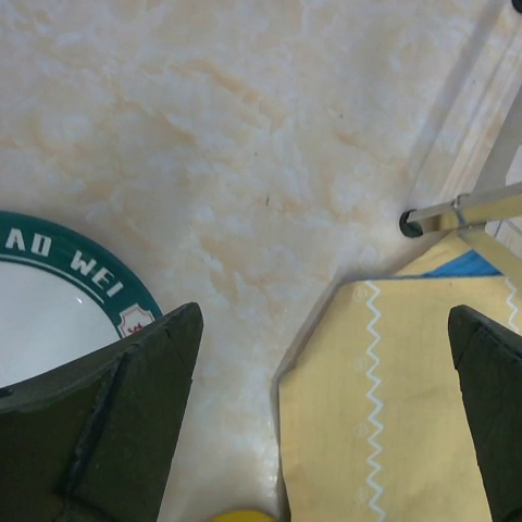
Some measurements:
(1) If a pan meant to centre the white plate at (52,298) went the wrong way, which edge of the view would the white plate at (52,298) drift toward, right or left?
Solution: left
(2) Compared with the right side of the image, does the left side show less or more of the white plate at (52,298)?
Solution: more
